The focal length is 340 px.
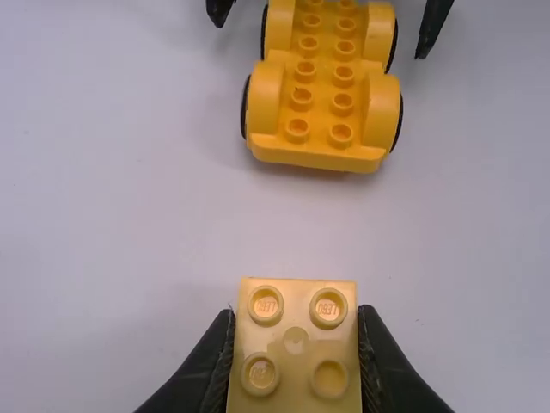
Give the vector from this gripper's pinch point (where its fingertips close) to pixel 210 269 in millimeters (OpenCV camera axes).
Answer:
(-26, -13, 27)

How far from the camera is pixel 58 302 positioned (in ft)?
0.38

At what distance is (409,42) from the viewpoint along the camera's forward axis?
0.18 m

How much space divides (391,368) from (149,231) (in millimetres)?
98

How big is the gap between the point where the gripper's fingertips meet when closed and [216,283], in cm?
3.5

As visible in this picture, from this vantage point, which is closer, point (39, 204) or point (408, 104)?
point (39, 204)

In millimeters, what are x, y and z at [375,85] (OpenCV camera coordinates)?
(35, -46, 123)

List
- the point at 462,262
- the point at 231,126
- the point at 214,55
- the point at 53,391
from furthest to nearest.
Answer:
the point at 214,55, the point at 231,126, the point at 462,262, the point at 53,391

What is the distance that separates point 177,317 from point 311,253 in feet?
0.17

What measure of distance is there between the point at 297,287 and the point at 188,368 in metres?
0.04

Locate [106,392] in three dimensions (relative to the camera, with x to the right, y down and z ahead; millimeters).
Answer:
(-54, 56, 103)

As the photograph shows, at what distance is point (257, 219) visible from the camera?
13.2cm

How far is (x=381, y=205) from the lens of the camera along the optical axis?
137mm

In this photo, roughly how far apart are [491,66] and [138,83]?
0.18 metres

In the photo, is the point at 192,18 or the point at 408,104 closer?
the point at 408,104

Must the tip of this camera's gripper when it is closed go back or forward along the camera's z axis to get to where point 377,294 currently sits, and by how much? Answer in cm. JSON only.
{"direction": "forward", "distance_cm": 2.5}

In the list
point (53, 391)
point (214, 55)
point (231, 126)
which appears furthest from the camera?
point (214, 55)

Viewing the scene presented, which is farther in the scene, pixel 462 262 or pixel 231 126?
pixel 231 126

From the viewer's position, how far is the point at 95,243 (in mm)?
125

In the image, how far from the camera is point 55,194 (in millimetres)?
133

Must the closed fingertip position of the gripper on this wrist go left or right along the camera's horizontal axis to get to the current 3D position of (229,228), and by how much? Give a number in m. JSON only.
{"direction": "left", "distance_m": 0.021}

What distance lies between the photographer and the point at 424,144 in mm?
152

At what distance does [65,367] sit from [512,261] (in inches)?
6.36

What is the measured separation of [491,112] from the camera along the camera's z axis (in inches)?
6.40

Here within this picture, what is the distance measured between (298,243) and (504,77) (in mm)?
145

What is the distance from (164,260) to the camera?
12.3 centimetres

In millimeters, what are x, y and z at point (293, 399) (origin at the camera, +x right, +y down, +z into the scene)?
(3, 45, 79)
